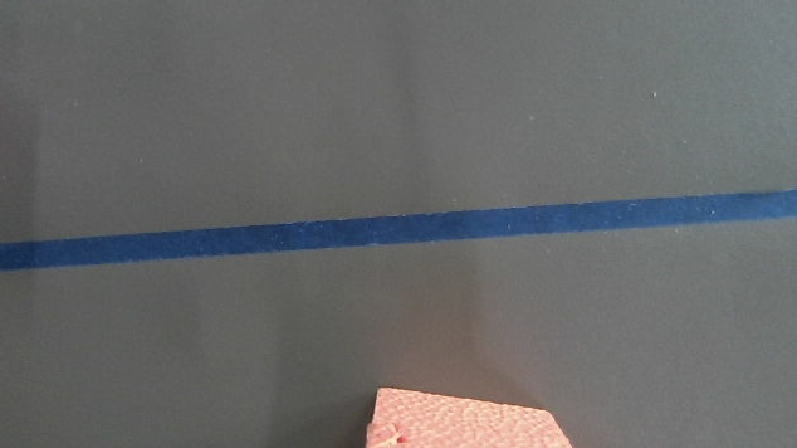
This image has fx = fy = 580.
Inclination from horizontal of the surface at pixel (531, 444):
89 deg
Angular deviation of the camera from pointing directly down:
2 deg
